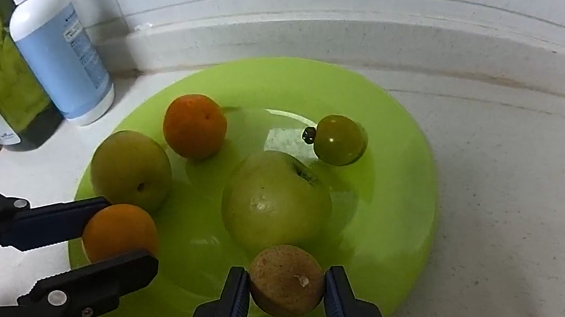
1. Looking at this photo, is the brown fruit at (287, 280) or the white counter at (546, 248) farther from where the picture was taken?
white counter
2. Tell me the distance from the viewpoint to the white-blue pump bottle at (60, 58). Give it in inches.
8.1
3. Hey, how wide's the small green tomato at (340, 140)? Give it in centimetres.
2.9
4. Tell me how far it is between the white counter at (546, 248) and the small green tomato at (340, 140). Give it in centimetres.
14.0
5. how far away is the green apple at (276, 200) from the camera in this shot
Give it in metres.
0.132
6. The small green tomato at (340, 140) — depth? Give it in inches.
6.8
